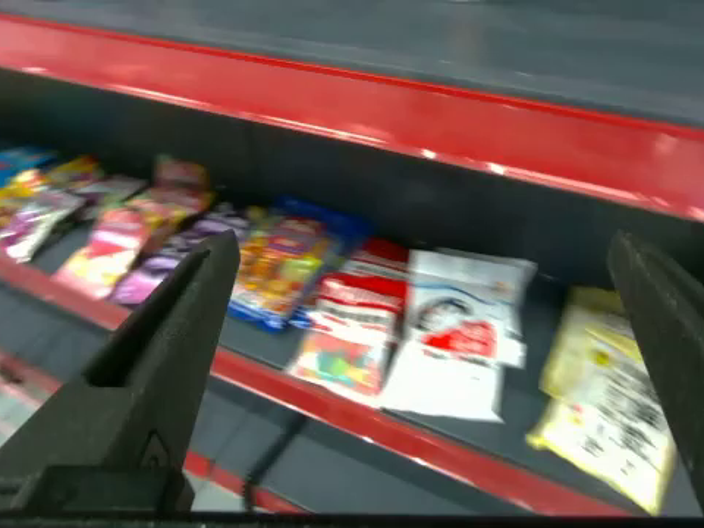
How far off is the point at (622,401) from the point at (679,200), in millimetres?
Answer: ~397 mm.
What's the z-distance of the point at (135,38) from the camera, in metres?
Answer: ~0.355 m.
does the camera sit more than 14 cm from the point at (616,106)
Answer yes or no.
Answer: Yes.
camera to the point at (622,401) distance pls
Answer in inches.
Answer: ~21.3 in.
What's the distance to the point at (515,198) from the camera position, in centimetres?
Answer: ~64.6 cm.
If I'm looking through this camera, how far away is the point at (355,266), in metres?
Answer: ~0.737 m.
